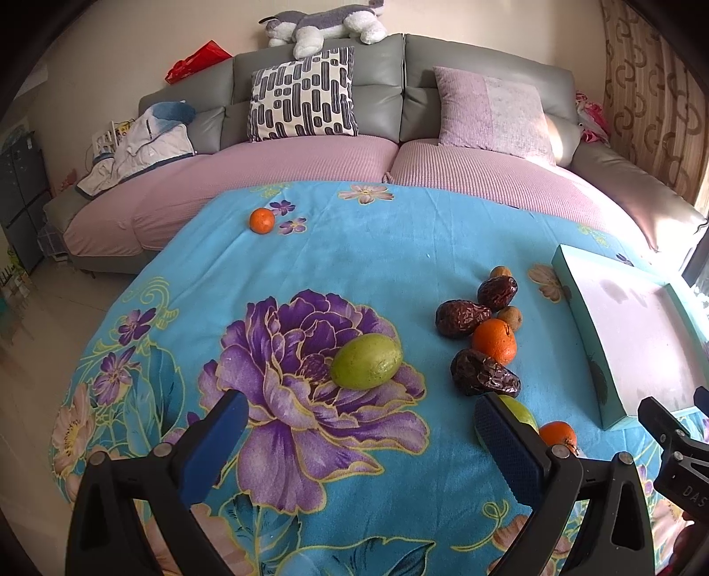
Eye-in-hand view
> To get the tangerine located at (x=493, y=339) sliding away from the green fruit located at (x=370, y=359), which side of it do I hit, right or left, camera view?
1. right
2. left
2. left
> For a grab at the centre of this view, which way should the robot correct to get the tangerine located at (x=493, y=339), right or left?
1. right
2. left
1. right
